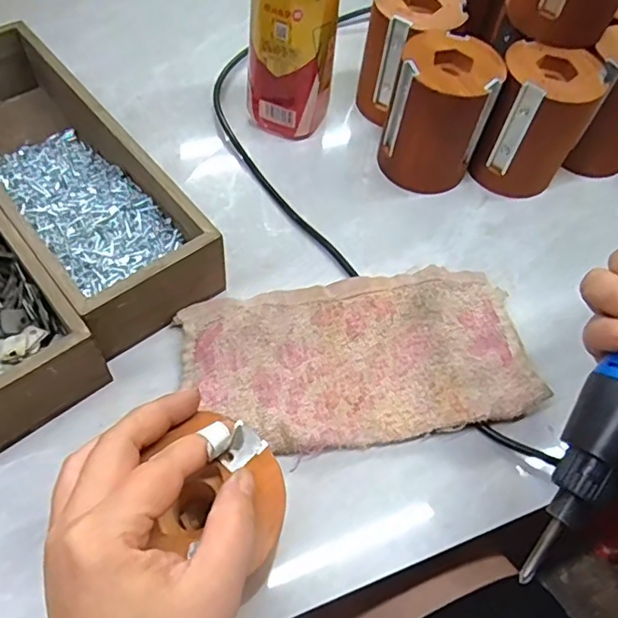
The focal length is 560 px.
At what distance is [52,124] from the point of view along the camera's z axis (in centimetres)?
47.8

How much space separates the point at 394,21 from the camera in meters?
0.445

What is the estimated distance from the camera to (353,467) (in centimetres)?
35.3

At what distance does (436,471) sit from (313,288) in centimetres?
15.4

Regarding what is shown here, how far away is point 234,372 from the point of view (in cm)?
36.4

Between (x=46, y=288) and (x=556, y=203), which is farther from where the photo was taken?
(x=556, y=203)

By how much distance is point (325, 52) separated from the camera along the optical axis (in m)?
0.447

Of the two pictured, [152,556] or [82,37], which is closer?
[152,556]

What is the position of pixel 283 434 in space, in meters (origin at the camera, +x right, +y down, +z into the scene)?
(-0.016, 0.078, 0.345)

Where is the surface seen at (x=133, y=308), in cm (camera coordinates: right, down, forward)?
(-11.0, 0.0, 35.0)

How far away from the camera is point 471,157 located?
0.470m

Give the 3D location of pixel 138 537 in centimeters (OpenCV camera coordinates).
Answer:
(-6.0, 8.1, 19.8)

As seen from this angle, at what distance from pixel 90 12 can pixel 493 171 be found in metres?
0.441

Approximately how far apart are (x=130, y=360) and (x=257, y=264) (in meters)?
0.119

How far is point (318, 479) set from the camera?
1.135 ft

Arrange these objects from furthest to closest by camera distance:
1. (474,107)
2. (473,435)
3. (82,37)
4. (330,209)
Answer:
(82,37), (330,209), (474,107), (473,435)

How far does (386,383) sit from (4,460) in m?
0.244

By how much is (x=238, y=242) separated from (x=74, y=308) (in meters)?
0.150

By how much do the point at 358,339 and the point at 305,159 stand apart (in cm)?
18.5

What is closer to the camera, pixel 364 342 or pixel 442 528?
pixel 442 528

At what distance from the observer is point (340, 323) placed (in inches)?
15.76

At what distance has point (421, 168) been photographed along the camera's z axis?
1.487 feet

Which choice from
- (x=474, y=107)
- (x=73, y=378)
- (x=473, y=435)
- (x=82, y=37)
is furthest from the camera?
(x=82, y=37)
